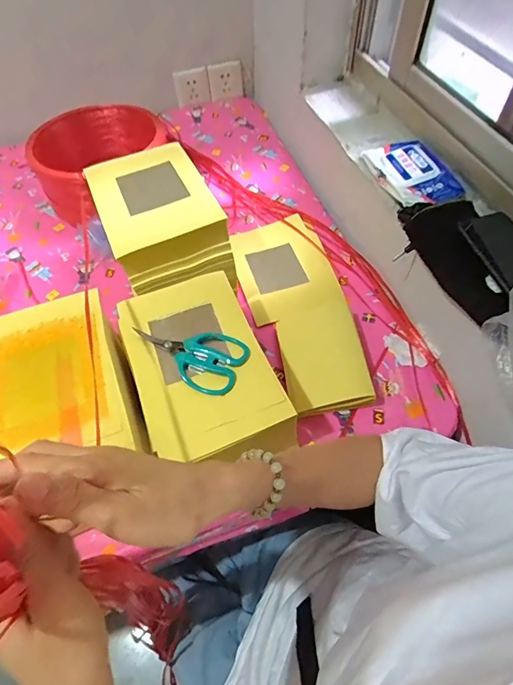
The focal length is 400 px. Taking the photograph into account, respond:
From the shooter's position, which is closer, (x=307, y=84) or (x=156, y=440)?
(x=156, y=440)

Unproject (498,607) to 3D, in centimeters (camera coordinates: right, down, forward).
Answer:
(13.6, 14.9, 22.5)

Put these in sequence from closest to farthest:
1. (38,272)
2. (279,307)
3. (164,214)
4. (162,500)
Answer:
(162,500)
(164,214)
(279,307)
(38,272)

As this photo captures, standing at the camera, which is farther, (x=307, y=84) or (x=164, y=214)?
(x=307, y=84)

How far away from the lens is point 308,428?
560 millimetres

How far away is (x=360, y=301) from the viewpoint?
67.1cm

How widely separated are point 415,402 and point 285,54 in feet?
2.533

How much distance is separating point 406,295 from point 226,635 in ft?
1.917

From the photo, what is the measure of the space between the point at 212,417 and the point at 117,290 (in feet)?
1.141

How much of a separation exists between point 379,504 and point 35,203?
34.43 inches

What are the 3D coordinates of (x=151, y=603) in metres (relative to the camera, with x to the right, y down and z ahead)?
(-0.146, 0.362, 0.555)

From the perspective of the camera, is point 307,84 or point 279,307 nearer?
point 279,307

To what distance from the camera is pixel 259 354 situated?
0.508m

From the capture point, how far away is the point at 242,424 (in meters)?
0.460

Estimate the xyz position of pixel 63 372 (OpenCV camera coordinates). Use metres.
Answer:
(-0.232, 0.036, 0.481)

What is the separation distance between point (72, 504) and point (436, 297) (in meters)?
0.504

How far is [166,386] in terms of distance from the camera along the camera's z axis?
19.28 inches

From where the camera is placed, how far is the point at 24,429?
1.432 ft

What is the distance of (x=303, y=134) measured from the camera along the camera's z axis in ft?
2.750

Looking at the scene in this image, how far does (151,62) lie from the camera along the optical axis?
3.133 ft

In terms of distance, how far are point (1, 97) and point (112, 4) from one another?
35.8 cm

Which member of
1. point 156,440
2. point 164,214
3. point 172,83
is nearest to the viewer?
point 156,440

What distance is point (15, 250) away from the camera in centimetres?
77.9
